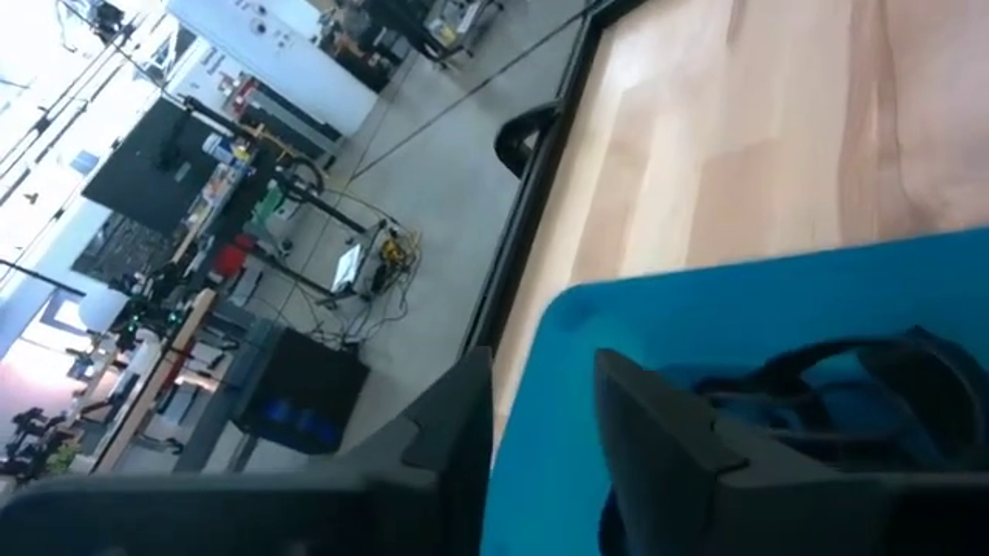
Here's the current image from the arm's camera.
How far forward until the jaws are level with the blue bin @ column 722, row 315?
Along where the gripper points, the separation between its tips and the blue bin @ column 722, row 315 is 8.0 cm.
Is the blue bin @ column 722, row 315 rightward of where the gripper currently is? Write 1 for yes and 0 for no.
1
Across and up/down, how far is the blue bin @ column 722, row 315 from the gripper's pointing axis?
The in-plane displacement from the gripper axis to the blue bin @ column 722, row 315 amounts to 7.6 cm right and 2.2 cm down.
